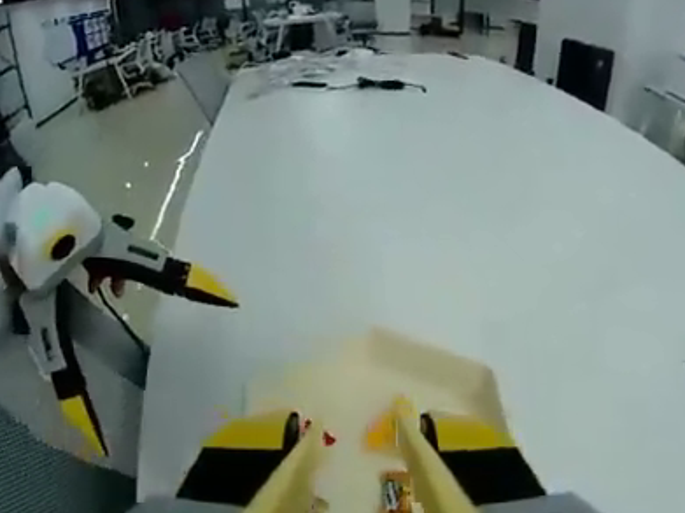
### Can you tell me which is farther away, the long white table at 543,251 or the point at 244,158? Use a full sentence.
As for the long white table at 543,251 and the point at 244,158, the farther away is the point at 244,158.

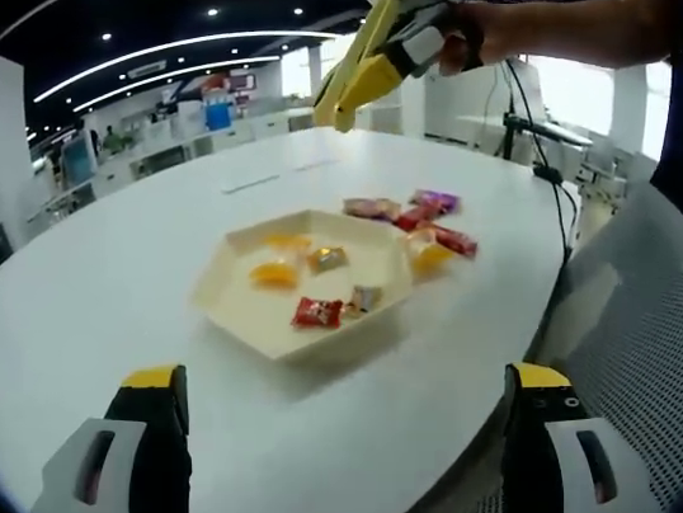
### Can you tell me which is farther away, the point at 400,194 or the tray at 227,306? Use a full sentence.
As for the point at 400,194 and the tray at 227,306, the farther away is the point at 400,194.

